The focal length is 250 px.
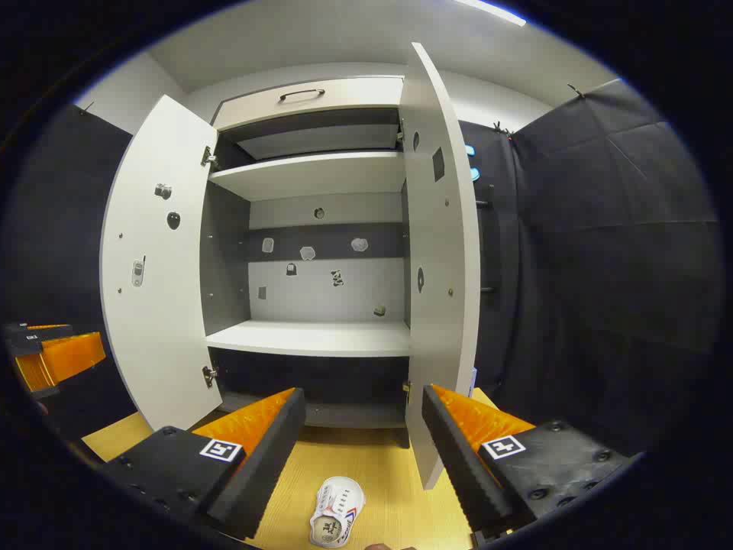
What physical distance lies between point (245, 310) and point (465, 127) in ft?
4.321

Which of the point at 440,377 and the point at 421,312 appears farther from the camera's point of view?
the point at 421,312

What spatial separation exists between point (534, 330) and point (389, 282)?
0.684 m

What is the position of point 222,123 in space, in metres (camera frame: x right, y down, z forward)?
(-0.375, -0.460, 0.436)

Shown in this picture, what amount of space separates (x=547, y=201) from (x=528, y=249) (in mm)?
259

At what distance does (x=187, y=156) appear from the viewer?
353 millimetres

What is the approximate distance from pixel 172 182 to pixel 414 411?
657mm

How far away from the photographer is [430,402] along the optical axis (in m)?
0.119

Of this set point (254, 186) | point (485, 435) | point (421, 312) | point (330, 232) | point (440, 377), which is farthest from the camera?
point (330, 232)

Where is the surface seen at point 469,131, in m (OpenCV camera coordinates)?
(0.510, -0.804, 0.929)

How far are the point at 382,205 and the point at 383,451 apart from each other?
77.1cm

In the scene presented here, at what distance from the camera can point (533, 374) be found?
76.5 centimetres

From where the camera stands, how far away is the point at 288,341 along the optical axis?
1.574 ft

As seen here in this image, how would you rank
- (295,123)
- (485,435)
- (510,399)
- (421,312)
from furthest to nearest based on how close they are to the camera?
(510,399)
(295,123)
(421,312)
(485,435)

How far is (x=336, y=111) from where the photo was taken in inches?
18.04

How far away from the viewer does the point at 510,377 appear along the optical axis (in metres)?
0.899

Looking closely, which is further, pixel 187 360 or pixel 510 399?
pixel 510 399

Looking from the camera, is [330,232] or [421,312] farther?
[330,232]

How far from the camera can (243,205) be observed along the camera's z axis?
2.184ft

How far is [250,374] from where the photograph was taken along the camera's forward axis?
643mm

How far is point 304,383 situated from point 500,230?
1000mm

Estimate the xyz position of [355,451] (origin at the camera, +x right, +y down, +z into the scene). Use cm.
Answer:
(-2.4, 49.1, 44.9)

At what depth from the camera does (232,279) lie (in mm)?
618
